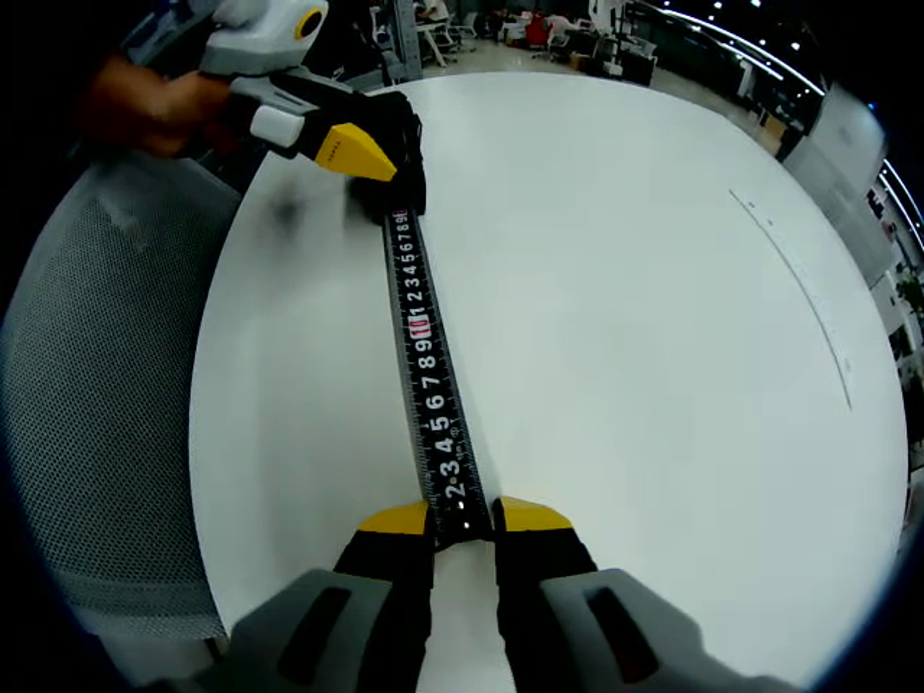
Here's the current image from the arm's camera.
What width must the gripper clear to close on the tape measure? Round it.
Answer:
2 cm
